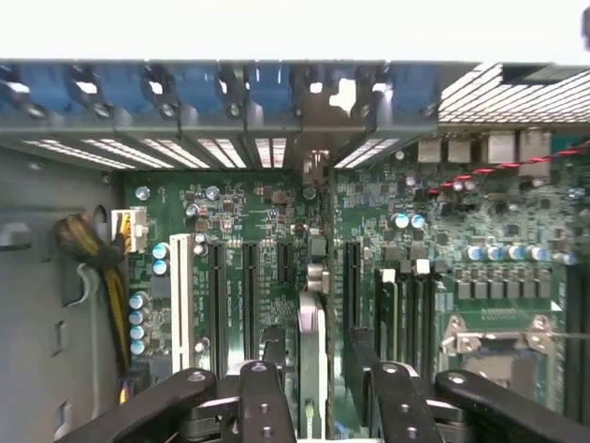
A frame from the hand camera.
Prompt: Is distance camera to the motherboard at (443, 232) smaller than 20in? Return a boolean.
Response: True

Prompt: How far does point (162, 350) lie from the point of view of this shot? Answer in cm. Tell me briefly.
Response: Point (162, 350) is at a depth of 22cm.

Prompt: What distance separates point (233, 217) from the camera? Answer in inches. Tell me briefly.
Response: Looking through the camera, point (233, 217) is about 9in away.

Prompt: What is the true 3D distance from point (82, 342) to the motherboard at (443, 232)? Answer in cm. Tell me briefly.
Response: Taking depth into account, point (82, 342) and the motherboard at (443, 232) are 21cm apart.

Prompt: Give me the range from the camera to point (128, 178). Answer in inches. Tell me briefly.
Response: The z-distance from the camera to point (128, 178) is 9in.

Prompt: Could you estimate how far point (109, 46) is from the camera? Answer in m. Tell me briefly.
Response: Point (109, 46) is at a depth of 0.07m.

